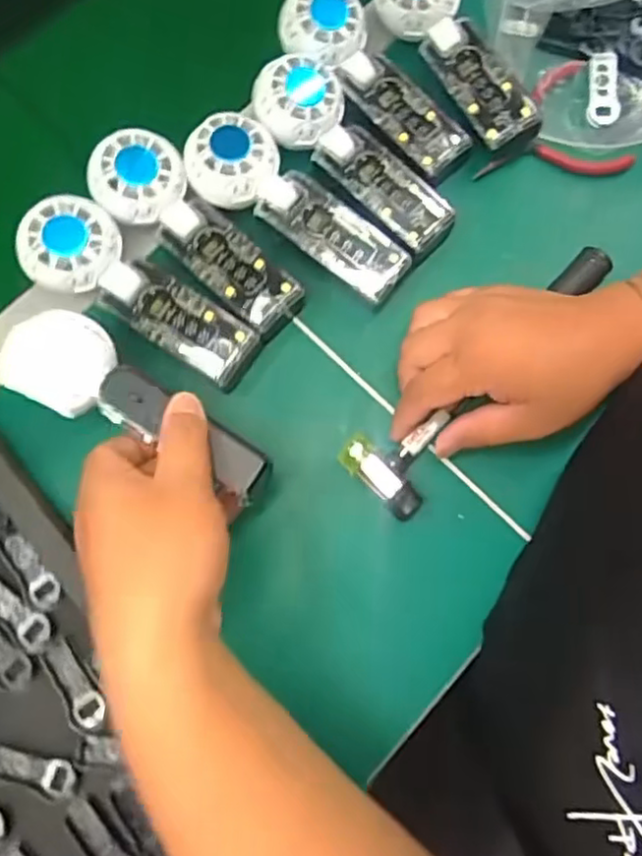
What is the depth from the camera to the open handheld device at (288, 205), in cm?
46.3
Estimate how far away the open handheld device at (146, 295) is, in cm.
44.5
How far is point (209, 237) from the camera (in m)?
0.45
